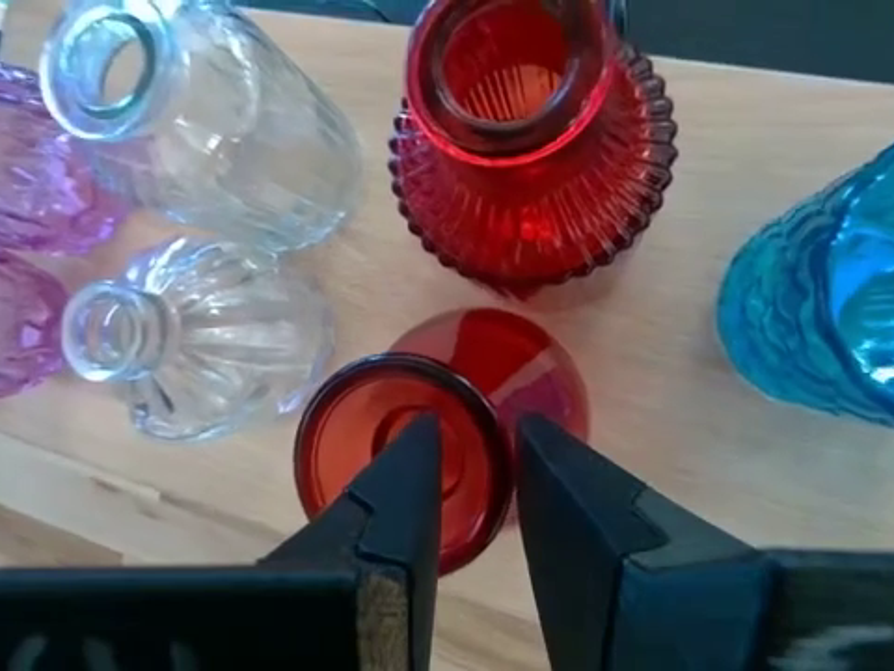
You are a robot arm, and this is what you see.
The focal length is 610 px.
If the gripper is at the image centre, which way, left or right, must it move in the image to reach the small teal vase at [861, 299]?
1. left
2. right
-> 2
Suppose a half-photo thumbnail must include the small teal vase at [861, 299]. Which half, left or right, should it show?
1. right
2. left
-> 1
